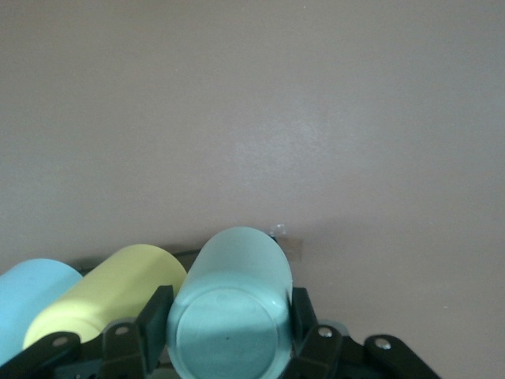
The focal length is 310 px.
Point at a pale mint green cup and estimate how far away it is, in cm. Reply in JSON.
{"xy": [229, 315], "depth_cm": 12.8}
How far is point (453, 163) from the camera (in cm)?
31.2
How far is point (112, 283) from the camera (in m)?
0.18
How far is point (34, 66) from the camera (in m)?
0.31
